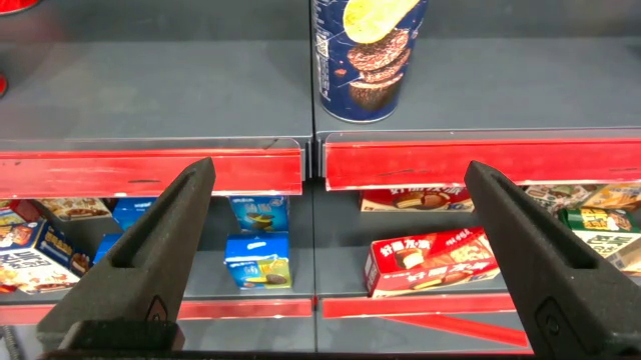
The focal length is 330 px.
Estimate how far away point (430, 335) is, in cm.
71.8
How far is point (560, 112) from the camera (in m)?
0.261
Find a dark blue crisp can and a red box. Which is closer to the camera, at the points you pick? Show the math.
Dark blue crisp can: pixel (366, 29), depth ≈ 20.1 cm
Red box: pixel (417, 263), depth ≈ 47.3 cm
Comparison: 20.1 < 47.3
Closer: dark blue crisp can
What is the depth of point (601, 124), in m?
0.252
